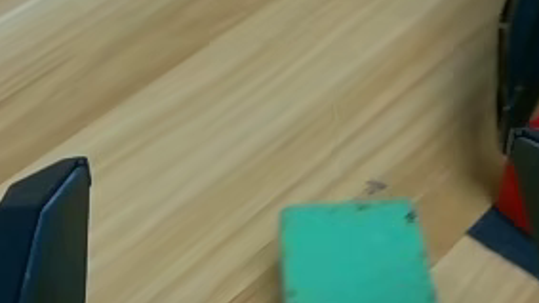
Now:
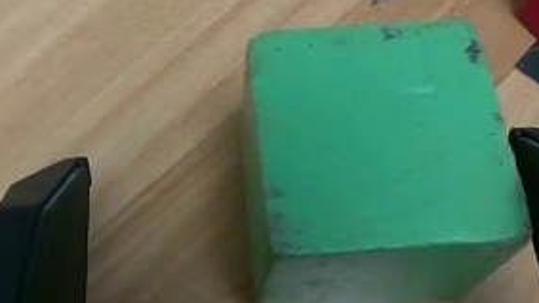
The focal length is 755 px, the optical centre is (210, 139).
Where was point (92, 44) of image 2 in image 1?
[187, 217]
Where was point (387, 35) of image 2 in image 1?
[358, 208]
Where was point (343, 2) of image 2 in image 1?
[351, 192]
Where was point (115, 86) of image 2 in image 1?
[201, 244]
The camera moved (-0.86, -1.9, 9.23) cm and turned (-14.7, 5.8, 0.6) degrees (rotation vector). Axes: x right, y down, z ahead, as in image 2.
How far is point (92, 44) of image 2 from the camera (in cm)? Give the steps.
Match in image 1: (187, 217)
Lens distortion: small
With the camera's turn undone = (187, 217) rotated by (14.7, -5.8, -0.6) degrees = (109, 22)
Parallax in y = 22 - 44 = -22 px
Pixels from centre = 22 - 139 = -117 px
Depth = (focal length * move down - pixels from centre * move ahead) / parallax = (755 * (-1.9) - (-117) * 9.23) / (-22) = (-1434.5 - (-1079.91)) / (-22) = -354.59 / (-22) = 16.1 cm
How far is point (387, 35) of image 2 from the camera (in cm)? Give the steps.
Match in image 1: (358, 208)
Lens distortion: small
With the camera's turn undone = (358, 208) rotated by (14.7, -5.8, -0.6) degrees = (280, 12)
Parallax in x = 280 - 387 = -107 px
Pixels from centre = 280 - 210 = 70 px
Depth = (focal length * move right - pixels from centre * move ahead) / parallax = (755 * (-0.86) - 70 * 9.23) / (-107) = (-649.3 - 646.1) / (-107) = -1295.4 / (-107) = 12.1 cm
